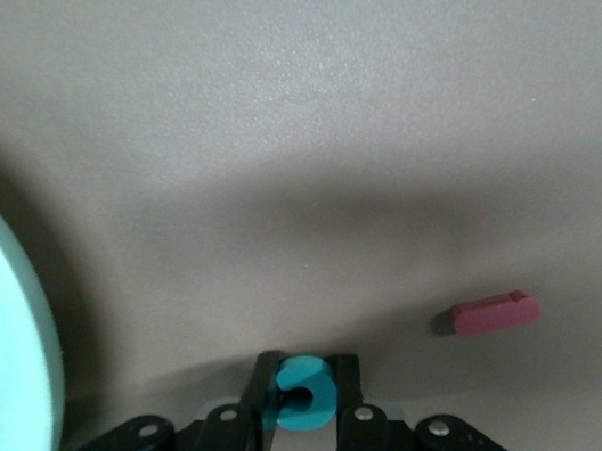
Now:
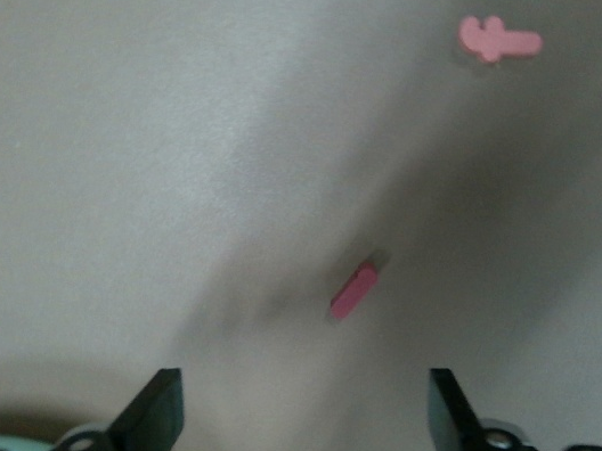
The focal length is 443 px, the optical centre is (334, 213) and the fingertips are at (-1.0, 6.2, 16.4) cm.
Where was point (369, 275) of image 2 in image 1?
[534, 308]
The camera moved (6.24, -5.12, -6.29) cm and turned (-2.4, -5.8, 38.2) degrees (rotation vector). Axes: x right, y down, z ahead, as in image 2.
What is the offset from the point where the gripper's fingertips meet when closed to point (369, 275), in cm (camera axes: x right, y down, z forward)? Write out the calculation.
In image 1: (534, 308)
Lens distortion: small
With the camera's turn undone = (534, 308) rotated by (2.4, 5.8, -38.2) degrees = (599, 129)
Disparity in x = 599 − 369 = 230 px
Pixels from centre = 599 − 334 = 265 px
Depth = (focal length × move right − pixels from centre × move ahead) / disparity = (443 × 6.24 − 265 × (-6.29)) / 230 = (2764.32 − (-1666.85)) / 230 = 4431.17 / 230 = 19.3 cm
Right of the camera = (x − centre x) × depth / focal length = (369 − 334) × 19.3 / 443 = 1.5 cm
Down from the camera = (y − centre y) × depth / focal length = (275 − 213) × 19.3 / 443 = 2.7 cm
From the fingertips = (right, down, depth) − fingertips = (1.5, 2.7, 19.3) − (-1.0, 6.2, 16.4) = (2.5, -3.5, 2.9) cm
Would the fingertips close on that exact spot? no
